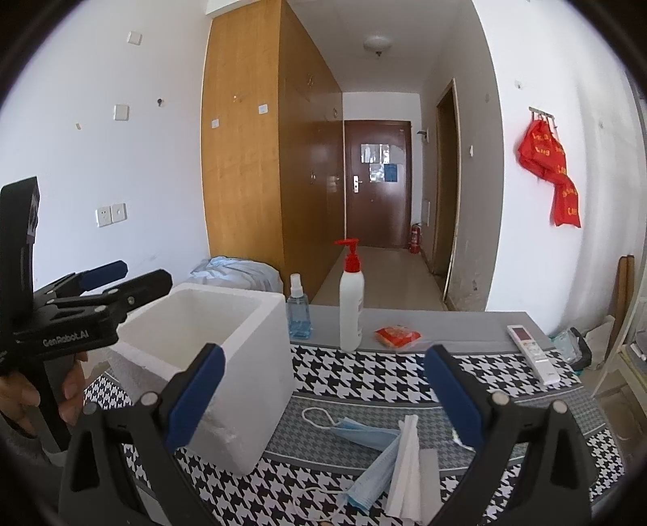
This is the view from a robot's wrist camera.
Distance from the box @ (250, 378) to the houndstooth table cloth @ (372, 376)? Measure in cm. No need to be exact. 22 cm.
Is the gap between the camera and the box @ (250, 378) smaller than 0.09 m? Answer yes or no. No.
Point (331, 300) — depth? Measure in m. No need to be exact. 2.26 m.
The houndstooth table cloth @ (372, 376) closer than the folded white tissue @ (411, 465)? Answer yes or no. No.
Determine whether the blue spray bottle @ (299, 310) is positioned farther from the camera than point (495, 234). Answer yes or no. No.
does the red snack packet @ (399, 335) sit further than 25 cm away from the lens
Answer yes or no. Yes.
